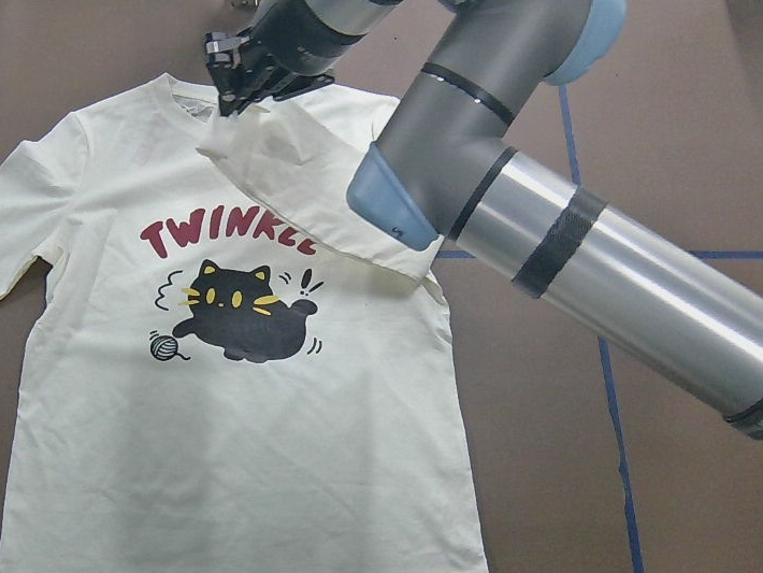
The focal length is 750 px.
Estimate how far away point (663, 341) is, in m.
0.478
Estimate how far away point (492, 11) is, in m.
0.486
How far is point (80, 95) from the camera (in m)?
0.979
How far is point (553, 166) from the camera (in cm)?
94.3
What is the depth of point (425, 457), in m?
0.813
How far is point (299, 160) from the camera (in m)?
0.832
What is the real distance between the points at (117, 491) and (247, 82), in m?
0.433
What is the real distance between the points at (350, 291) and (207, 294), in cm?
16.7
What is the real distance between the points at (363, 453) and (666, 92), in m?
0.634
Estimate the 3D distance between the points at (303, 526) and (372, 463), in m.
0.100
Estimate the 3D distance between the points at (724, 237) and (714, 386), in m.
0.537
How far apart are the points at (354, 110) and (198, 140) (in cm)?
20.6
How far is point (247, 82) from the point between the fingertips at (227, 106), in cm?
7.2
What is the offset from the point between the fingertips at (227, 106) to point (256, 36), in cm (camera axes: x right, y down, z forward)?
3.1, -1.5, -12.6
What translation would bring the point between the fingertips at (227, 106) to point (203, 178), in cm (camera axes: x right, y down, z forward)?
-4.3, 2.0, 21.7
